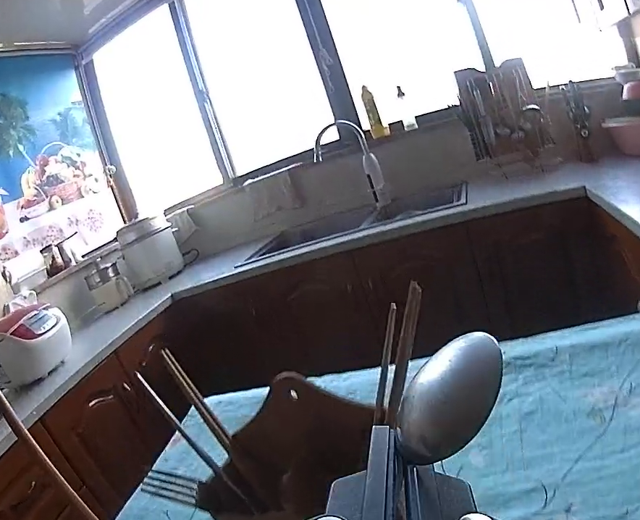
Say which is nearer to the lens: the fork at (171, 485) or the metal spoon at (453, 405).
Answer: the metal spoon
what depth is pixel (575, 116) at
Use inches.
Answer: 51.5 inches
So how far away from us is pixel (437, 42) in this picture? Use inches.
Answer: 67.0 inches
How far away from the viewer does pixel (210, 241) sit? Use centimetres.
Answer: 208.6 centimetres
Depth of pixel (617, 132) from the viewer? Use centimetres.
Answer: 123.3 centimetres
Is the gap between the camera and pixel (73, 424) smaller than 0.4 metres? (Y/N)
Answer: N
